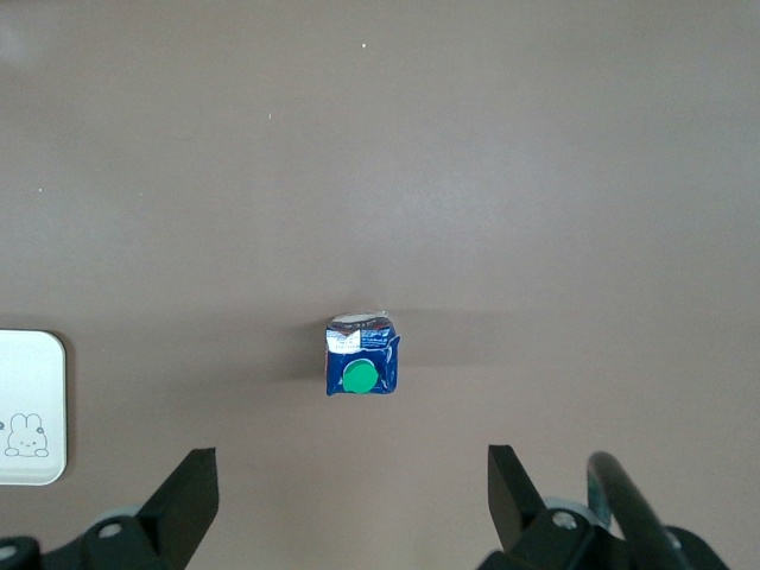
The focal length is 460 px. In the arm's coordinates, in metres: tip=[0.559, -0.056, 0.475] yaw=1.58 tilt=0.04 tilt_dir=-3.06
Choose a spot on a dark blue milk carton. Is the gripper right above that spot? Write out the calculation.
Dark blue milk carton: pixel (362, 339)
Where the gripper would land: (372, 303)
Error right in the image ~ -0.007 m
Error up in the image ~ -0.012 m
Image right, in the arm's axes = (cos(yaw), sin(yaw)) = (cos(1.58), sin(1.58)) = (-0.009, 1.000)
Image up, in the arm's axes = (-sin(yaw), cos(yaw)) = (-1.000, -0.009)
Move = error right * image right + error up * image up = -0.007 * (-0.009, 1.000) + (-0.012) * (-1.000, -0.009) = (0.012, -0.007) m
New position = tip + move = (0.559, -0.056) + (0.012, -0.007) = (0.571, -0.063) m
Length of the move = sqrt(0.012**2 + (-0.007)**2) = 0.014 m
Lined up (within 0.02 m)? 0.014 < 0.02, so yes
